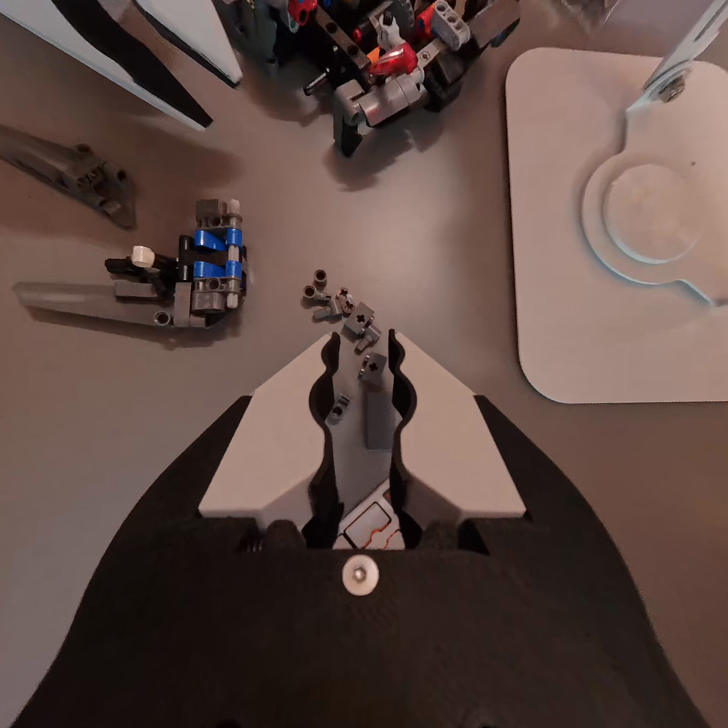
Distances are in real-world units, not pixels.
Measured point to point, point x=381, y=214 and point x=487, y=13 are 11.2cm apart.
Measured point to point, point x=40, y=633 and point x=350, y=294 are 22.8cm apart.
Measured point to point, point x=678, y=363 and point x=98, y=184 are 35.0cm apart.
The z-distance from the camera to point x=381, y=214 is 18.2cm.
Measured from the camera, the farther of point x=678, y=363 and point x=487, y=13 is point x=678, y=363.
From the lens, point x=350, y=294 is about 17.6cm away.
Point x=360, y=15 lies at roughly 17.0cm from the camera.
